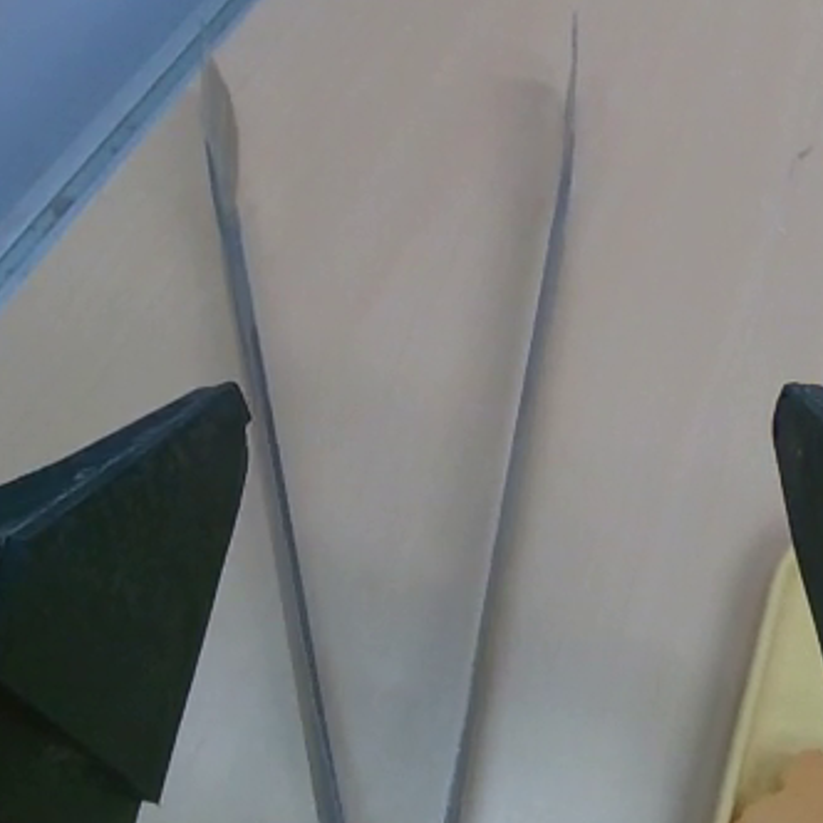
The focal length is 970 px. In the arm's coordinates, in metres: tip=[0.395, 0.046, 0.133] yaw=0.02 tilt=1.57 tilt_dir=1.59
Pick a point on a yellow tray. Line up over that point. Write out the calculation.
Yellow tray: at (787, 707)
Going straight down, the gripper lands at: (500, 663)
Error right in the image ~ 0.072 m
Error up in the image ~ -0.010 m
Image right, in the arm's axes = (cos(yaw), sin(yaw)) = (cos(0.02), sin(0.02)) = (1.000, 0.020)
Image up, in the arm's axes = (-sin(yaw), cos(yaw)) = (-0.020, 1.000)
Move = error right * image right + error up * image up = 0.072 * (1.000, 0.020) + (-0.010) * (-0.020, 1.000) = (0.072, -0.009) m
Goal = tip + move = (0.395, 0.046) + (0.072, -0.009) = (0.467, 0.037) m
Length of the move = sqrt(0.072**2 + (-0.009)**2) = 0.073 m
Lined up to begin with (within 0.02 m)? 0.073 >= 0.02, so no
